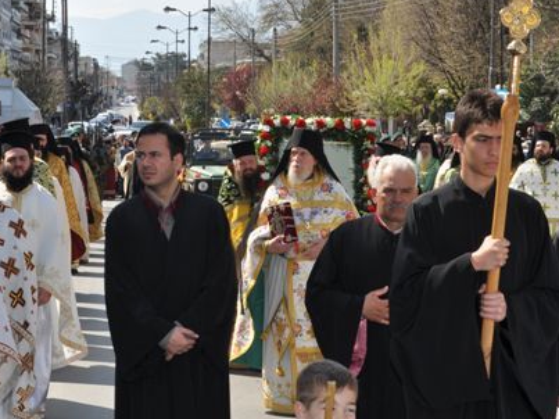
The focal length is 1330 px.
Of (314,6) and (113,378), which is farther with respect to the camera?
(314,6)

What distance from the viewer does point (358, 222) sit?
670 cm

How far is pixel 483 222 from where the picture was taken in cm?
541

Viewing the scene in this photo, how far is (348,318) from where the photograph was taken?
21.3 ft

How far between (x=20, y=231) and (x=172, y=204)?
2.25m

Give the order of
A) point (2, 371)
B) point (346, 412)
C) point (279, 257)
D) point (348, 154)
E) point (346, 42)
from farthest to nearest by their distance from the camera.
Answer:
point (346, 42), point (348, 154), point (279, 257), point (2, 371), point (346, 412)

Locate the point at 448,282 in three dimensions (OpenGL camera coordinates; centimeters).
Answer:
(67, -29, -525)

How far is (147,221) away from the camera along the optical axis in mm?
6308

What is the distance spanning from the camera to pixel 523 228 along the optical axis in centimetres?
543

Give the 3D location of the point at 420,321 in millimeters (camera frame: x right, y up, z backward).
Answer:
(573, -452, -5400)

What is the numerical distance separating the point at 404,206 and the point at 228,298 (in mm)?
974

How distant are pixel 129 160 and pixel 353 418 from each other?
64.8 feet

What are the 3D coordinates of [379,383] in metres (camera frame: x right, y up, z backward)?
(0.48, -0.84, -6.45)

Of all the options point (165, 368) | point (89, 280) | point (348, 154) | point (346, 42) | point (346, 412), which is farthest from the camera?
point (346, 42)

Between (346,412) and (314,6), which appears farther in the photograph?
(314,6)

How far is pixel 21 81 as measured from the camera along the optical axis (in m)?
74.4

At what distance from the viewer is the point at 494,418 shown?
5.40 metres

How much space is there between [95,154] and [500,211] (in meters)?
25.0

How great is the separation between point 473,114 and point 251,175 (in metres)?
6.26

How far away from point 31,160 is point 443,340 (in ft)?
17.0

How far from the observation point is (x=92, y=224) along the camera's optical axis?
18.5 m

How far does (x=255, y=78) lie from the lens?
78705 mm
